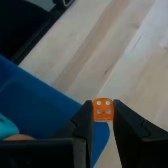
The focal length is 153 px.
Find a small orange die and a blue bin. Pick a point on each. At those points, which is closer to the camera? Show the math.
Small orange die: at (103, 110), depth ≈ 10.1 cm
Blue bin: at (13, 95), depth ≈ 23.9 cm
Compare the depths: 10.1 < 23.9
Answer: small orange die
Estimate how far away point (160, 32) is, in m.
0.278
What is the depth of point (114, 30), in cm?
28.1
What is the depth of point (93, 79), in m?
0.247
